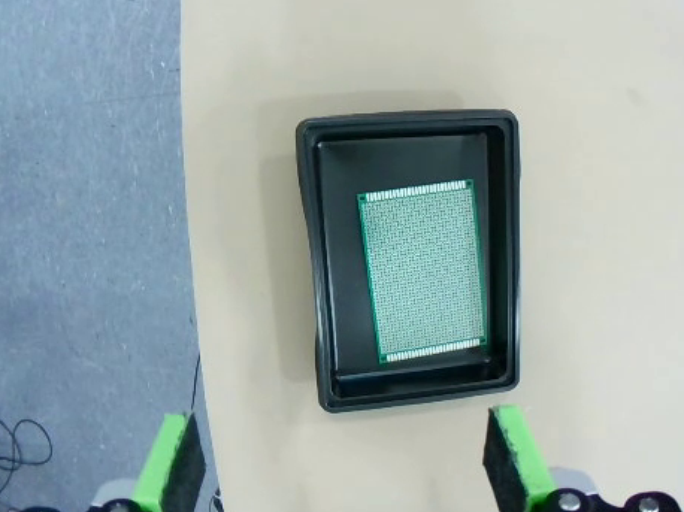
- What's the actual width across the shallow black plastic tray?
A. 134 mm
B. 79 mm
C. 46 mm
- A
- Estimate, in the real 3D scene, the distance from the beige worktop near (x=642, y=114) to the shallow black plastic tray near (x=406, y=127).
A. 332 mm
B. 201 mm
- B
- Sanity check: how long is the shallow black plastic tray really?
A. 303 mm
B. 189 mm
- B
